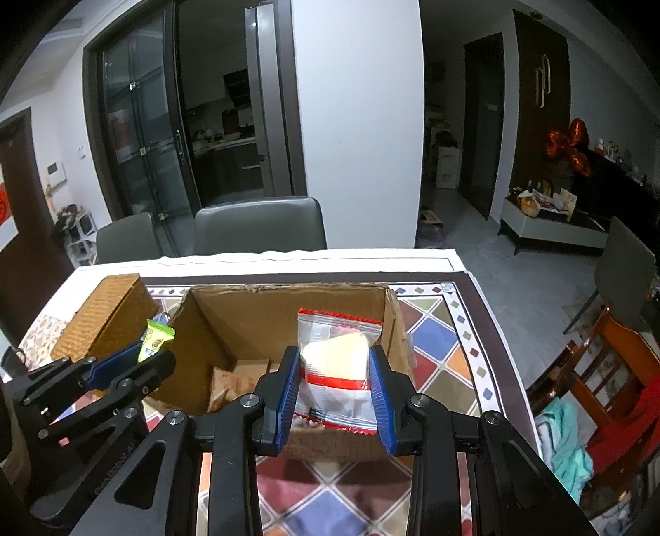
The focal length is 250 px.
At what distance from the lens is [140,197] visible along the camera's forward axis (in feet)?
4.480

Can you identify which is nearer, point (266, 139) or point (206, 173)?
point (266, 139)

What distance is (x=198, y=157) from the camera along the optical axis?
267.9cm

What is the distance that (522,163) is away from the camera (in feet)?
5.186

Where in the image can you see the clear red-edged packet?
[336,366]

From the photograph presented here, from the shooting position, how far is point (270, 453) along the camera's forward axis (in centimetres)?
6.4

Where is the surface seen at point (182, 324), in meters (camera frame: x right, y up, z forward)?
(-0.166, -0.045, 0.243)

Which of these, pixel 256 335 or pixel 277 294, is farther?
pixel 256 335

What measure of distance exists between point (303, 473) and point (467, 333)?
0.322 meters

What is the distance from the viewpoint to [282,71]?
2.765 feet

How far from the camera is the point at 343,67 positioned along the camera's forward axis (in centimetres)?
82.5

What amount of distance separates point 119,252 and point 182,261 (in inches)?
16.28

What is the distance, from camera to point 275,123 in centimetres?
113.2

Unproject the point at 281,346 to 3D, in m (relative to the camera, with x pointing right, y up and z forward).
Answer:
(-0.068, -0.081, 0.320)

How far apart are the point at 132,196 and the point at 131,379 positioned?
6.506ft

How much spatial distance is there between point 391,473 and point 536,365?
1326 mm

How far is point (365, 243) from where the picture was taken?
143.3cm

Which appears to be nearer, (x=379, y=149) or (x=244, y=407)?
(x=244, y=407)
